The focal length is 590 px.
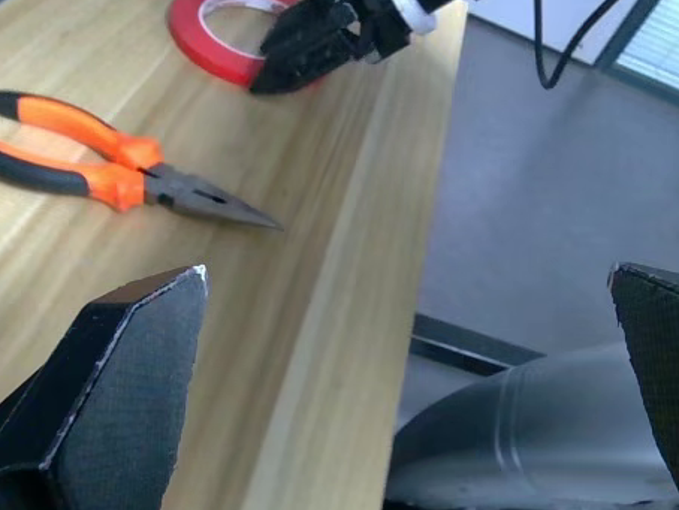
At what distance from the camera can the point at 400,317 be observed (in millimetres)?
310

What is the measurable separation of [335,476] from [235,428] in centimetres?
4.7

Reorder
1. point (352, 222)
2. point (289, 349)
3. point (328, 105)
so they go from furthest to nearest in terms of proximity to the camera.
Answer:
point (328, 105) > point (352, 222) > point (289, 349)

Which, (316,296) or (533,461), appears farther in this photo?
(533,461)

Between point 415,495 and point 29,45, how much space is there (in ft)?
1.38

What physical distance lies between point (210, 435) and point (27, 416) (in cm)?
19.6

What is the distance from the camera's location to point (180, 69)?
1.234 feet

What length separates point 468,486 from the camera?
42.6 centimetres

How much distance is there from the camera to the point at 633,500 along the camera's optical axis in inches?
13.51

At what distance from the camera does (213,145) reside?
34.5 cm

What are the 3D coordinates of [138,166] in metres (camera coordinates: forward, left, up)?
(0.298, 0.102, 0.045)

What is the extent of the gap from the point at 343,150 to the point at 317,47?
0.216 feet

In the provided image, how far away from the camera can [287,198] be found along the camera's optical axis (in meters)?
0.34

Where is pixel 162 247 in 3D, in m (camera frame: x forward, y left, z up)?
(0.294, 0.088, 0.004)

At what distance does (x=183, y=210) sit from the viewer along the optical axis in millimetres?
297

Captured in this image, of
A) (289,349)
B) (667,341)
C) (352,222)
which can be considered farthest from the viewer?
(352,222)

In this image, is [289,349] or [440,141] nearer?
[289,349]

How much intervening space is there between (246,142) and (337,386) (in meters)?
0.16

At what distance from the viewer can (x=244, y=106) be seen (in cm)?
37.3

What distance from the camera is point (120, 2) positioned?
399 mm

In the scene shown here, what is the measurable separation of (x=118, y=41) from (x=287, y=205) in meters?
0.16

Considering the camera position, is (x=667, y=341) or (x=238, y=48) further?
(x=238, y=48)

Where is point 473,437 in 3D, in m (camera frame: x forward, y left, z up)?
(0.421, -0.095, -0.130)
